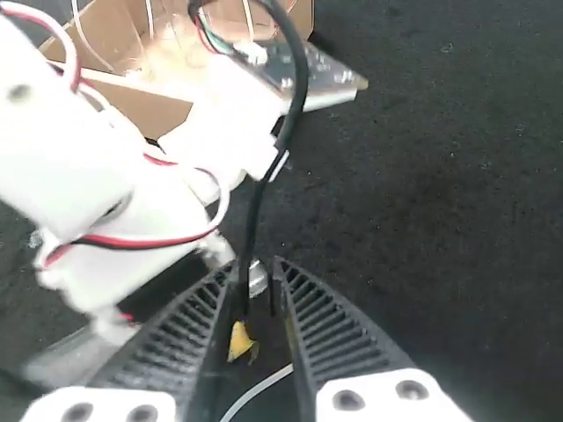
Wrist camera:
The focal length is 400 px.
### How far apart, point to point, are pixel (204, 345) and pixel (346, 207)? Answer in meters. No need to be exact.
About 0.15 m

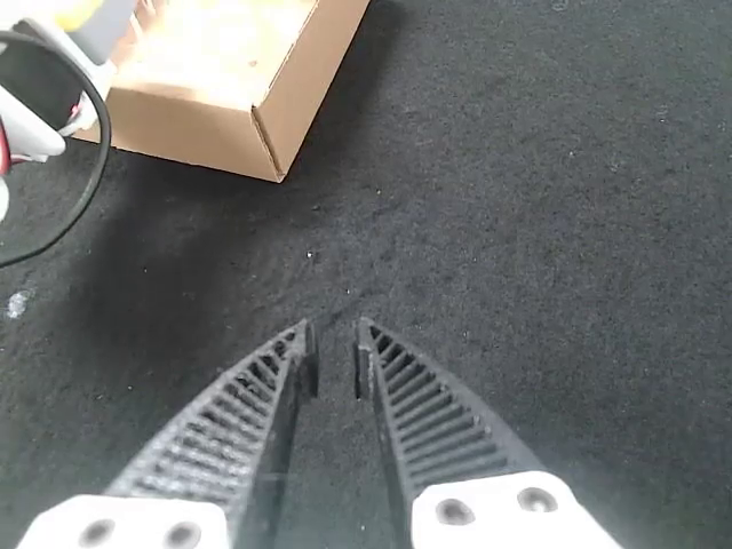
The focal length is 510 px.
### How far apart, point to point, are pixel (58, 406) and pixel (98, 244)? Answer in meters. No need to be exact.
About 0.09 m

